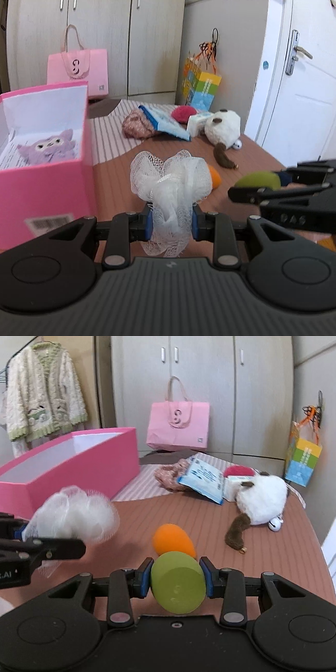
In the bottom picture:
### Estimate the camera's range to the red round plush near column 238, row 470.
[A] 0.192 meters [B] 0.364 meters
[B] 0.364 meters

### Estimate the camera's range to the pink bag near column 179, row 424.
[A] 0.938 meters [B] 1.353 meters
[A] 0.938 meters

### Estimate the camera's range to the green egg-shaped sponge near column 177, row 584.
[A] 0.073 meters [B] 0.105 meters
[B] 0.105 meters

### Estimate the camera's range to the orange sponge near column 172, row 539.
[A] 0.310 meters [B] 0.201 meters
[B] 0.201 meters

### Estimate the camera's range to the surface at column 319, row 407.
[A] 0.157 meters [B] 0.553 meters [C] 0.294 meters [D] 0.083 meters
[B] 0.553 meters

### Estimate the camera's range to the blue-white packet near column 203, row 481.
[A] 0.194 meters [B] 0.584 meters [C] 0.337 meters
[C] 0.337 meters

